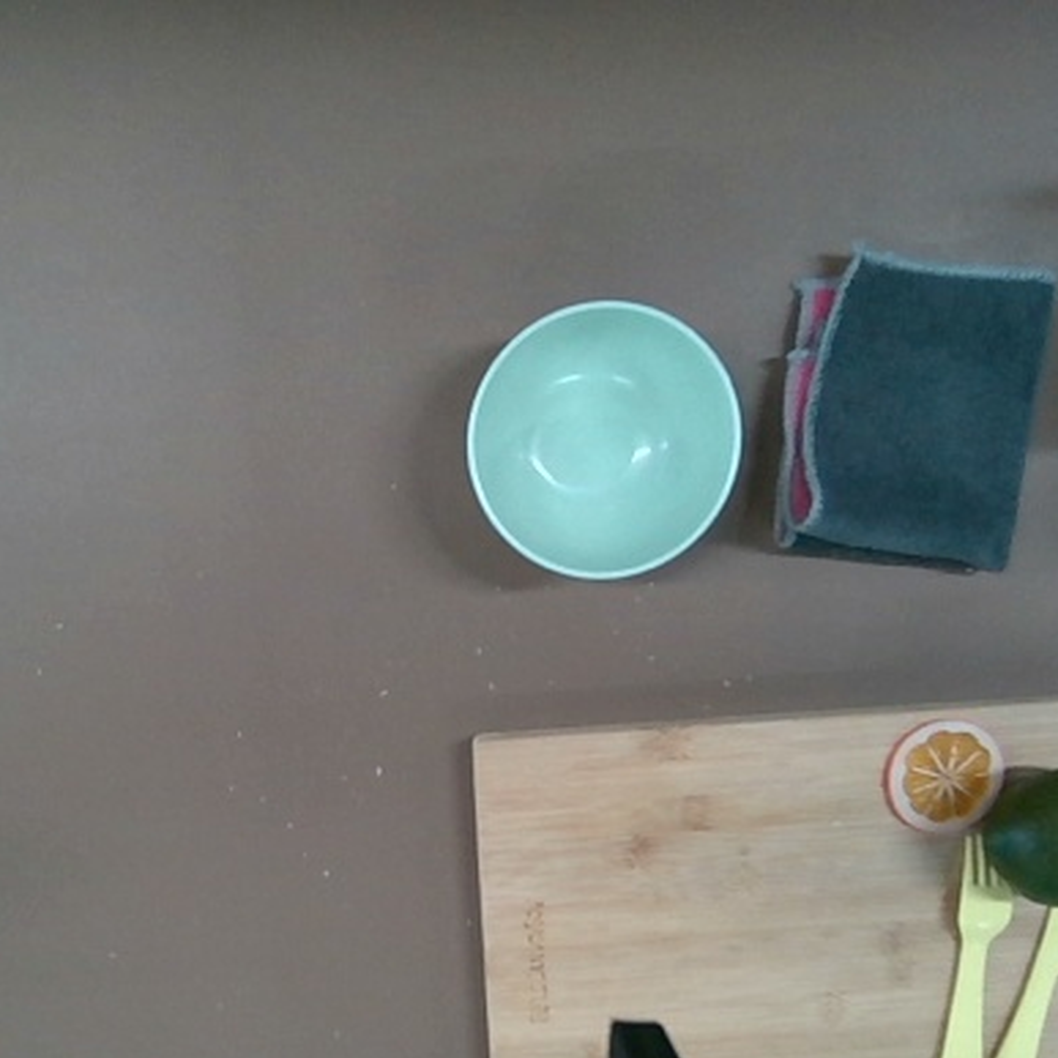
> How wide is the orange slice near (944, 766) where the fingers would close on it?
About 57 mm.
